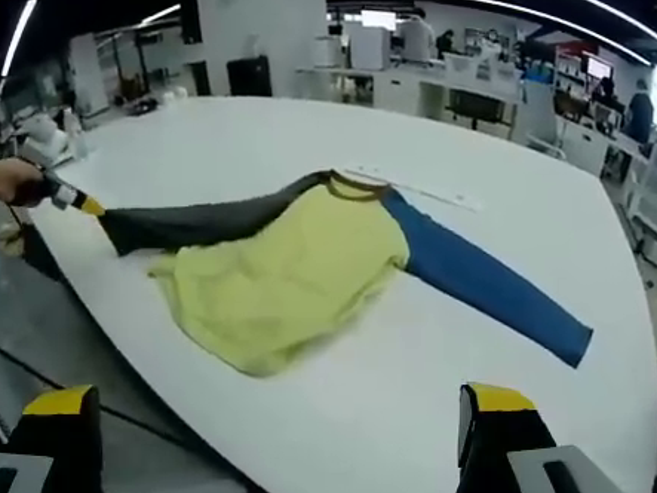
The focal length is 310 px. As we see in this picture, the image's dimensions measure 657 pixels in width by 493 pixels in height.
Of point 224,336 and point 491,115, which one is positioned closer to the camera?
point 224,336

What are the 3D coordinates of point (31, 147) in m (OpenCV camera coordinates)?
(-0.417, -0.151, 0.283)

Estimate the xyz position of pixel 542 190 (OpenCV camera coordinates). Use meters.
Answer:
(0.563, -0.144, 0.673)

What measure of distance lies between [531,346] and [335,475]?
0.928 ft

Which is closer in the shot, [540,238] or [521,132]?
[540,238]

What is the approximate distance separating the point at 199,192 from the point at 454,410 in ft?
2.01

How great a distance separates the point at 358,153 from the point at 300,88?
2604mm

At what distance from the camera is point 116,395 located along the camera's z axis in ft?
0.87

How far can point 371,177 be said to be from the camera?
67.6 cm

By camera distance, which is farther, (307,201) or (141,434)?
(307,201)

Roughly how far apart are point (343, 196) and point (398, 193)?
0.350 ft

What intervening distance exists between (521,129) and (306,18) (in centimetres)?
240.8

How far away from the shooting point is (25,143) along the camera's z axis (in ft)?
0.91

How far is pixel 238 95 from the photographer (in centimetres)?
272.7

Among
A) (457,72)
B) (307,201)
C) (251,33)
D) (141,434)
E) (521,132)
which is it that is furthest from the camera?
(251,33)

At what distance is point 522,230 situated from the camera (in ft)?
1.73

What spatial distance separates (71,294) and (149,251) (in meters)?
0.16

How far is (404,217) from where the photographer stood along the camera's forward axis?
53.7 cm

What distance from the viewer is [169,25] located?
4.07 metres

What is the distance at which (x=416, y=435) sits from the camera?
254 mm

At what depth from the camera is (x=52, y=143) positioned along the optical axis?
0.31 metres

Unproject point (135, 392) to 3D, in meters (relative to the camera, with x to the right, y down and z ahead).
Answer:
(-0.209, 0.165, 0.273)

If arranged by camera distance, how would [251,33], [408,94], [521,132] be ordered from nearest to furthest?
1. [521,132]
2. [408,94]
3. [251,33]
